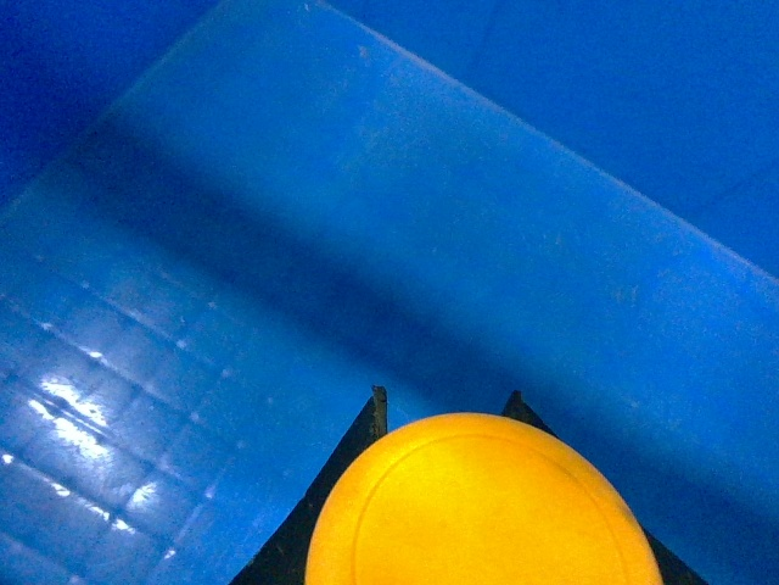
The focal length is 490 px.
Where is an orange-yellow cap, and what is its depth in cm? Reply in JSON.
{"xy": [481, 505], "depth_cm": 6.3}
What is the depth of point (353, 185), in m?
0.239
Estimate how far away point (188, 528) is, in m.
0.186
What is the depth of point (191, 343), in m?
0.207
